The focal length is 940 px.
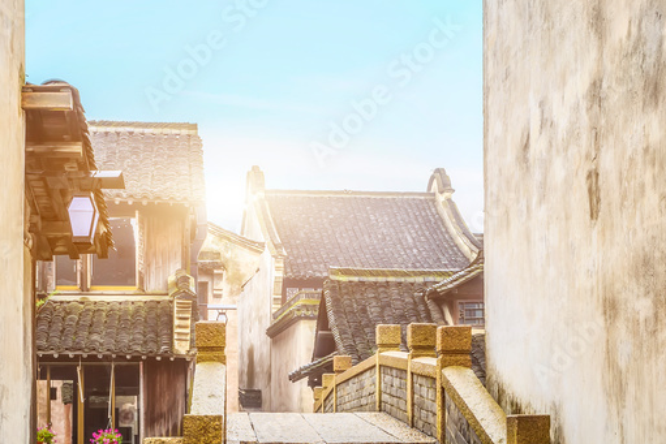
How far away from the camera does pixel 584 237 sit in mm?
7707

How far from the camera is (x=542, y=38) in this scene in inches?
353

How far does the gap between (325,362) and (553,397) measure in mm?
11027

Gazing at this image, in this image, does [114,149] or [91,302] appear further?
[114,149]

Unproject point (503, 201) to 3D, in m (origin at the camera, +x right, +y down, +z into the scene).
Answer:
(1.83, -0.21, 10.23)

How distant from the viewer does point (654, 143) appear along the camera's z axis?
641 centimetres

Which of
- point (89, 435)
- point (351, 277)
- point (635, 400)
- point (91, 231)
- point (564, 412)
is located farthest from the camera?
point (351, 277)

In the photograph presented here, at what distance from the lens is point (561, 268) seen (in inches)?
324

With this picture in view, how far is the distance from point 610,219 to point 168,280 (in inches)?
455

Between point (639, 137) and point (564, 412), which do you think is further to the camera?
point (564, 412)

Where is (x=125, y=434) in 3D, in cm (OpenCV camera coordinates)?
(-373, 382, 1656)

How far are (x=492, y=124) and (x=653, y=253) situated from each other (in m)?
4.64

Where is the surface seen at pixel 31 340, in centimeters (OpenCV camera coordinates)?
(-289, 114, 886)

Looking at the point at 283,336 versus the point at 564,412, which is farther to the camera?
the point at 283,336

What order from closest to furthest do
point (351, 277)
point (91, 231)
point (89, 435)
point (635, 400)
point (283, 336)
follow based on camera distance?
point (635, 400) → point (91, 231) → point (89, 435) → point (351, 277) → point (283, 336)

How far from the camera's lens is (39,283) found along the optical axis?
17045mm

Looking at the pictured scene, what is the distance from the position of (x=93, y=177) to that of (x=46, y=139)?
606mm

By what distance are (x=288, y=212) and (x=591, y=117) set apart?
27752 mm

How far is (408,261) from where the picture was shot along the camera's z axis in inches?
1294

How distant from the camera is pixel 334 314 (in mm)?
19128

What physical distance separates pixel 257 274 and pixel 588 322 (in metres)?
25.6

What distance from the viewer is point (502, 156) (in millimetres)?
10303

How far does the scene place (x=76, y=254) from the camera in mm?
10066
